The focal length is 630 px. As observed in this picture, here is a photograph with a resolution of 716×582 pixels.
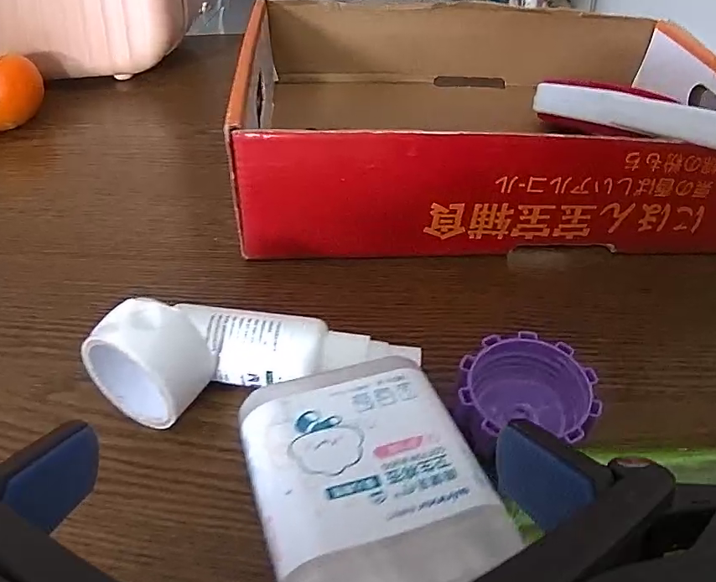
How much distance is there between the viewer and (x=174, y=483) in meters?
0.208

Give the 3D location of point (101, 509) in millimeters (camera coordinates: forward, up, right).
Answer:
(196, -77, -88)

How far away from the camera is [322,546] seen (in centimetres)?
15.0

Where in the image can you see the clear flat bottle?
[362,485]

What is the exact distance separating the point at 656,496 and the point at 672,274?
0.837 ft

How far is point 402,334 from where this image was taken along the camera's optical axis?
0.269m

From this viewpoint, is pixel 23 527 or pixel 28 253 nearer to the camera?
pixel 23 527

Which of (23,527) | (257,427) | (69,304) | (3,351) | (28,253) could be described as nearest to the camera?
(23,527)

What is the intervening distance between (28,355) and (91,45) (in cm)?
30.4

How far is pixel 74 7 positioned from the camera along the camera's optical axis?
41.9 centimetres

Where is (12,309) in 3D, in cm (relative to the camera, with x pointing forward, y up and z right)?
(26.9, -1.0, -16.6)

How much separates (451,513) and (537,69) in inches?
16.20

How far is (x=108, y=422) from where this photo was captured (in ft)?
0.739

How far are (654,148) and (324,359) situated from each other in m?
0.182

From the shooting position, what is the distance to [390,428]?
0.589ft

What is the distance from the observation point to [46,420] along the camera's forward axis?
0.223 metres

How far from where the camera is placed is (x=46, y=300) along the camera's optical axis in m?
0.276

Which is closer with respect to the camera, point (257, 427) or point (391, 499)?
point (391, 499)
